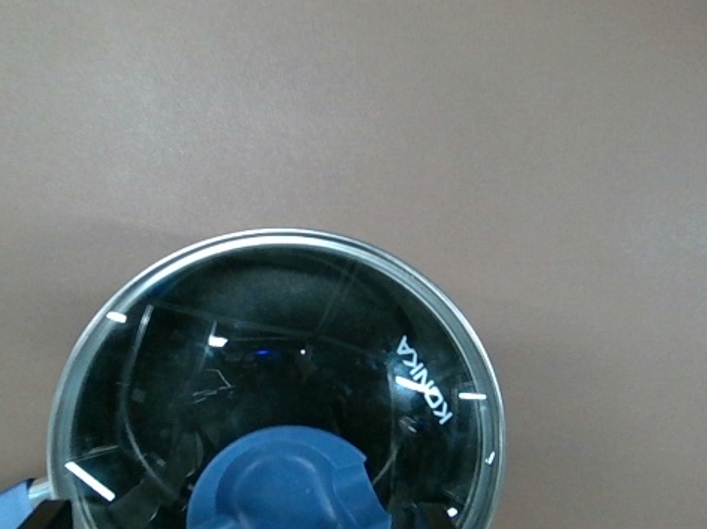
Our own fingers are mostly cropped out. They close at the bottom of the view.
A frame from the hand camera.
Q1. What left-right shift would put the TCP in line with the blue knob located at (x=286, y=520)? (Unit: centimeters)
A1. 1.1 to the right

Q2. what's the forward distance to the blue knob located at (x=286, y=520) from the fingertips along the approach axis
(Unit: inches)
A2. 0.3

